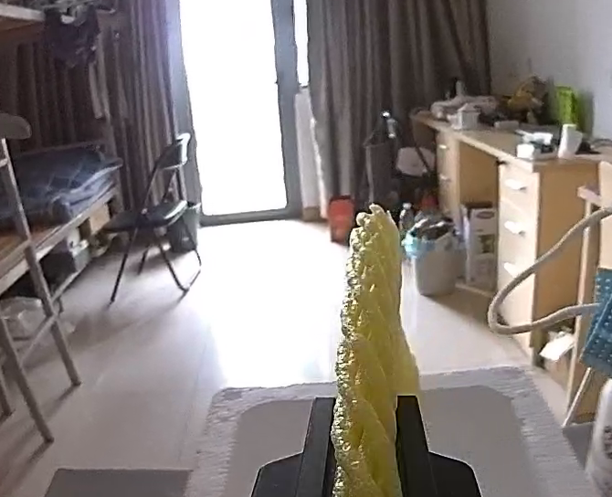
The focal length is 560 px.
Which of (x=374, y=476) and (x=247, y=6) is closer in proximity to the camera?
(x=374, y=476)

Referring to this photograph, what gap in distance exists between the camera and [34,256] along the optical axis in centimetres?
189.2

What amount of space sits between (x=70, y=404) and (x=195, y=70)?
2.491 meters

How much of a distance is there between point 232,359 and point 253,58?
89.47 inches

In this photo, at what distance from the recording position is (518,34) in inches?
115.86

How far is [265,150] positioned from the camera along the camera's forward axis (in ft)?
12.633

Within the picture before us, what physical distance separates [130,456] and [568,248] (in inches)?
62.60

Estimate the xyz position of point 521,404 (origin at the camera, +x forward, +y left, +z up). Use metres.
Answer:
(0.263, -0.108, -0.079)

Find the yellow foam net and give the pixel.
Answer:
(371, 364)

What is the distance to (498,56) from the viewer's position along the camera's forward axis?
3321 mm

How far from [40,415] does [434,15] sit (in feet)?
10.654

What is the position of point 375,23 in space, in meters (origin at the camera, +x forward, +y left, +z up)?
(3.448, -0.431, 1.471)

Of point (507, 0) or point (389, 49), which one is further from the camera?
point (389, 49)

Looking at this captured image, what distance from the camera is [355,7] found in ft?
11.196

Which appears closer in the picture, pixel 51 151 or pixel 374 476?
pixel 374 476

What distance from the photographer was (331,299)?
8.703 ft

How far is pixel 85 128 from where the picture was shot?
138.78 inches

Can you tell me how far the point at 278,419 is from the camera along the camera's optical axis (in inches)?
10.90
